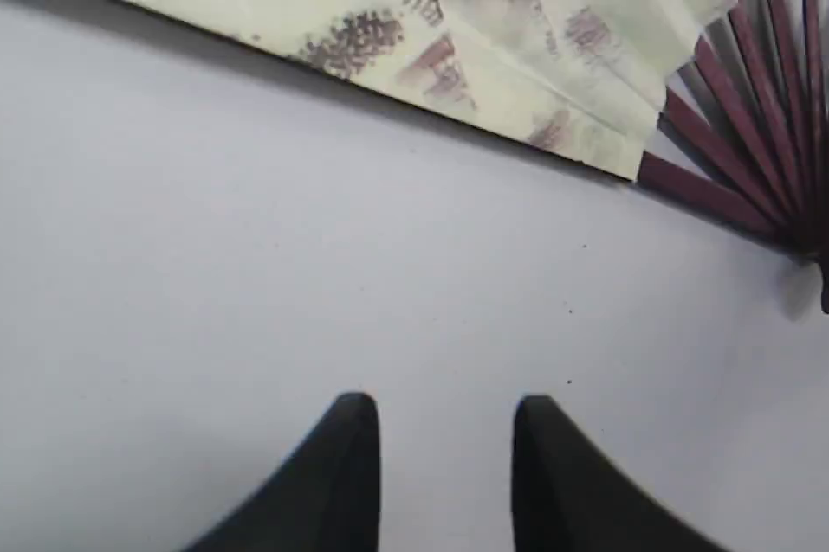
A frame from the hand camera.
The three-part move needed to put the fingertips on the folding fan at (x=814, y=126) is 134mm right, 20mm up and 174mm forward.
